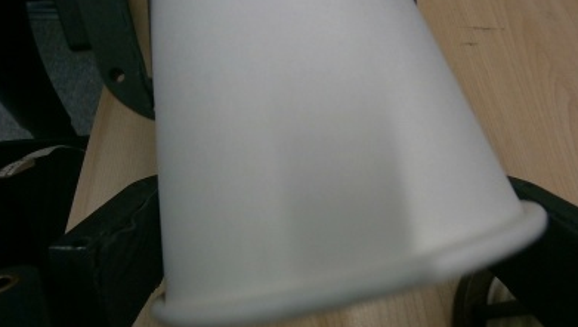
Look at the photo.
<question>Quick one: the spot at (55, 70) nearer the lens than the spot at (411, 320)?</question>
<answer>No.</answer>
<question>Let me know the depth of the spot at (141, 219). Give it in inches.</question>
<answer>Approximately 2.6 inches.</answer>
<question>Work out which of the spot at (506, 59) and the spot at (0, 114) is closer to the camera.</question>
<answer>The spot at (506, 59).</answer>
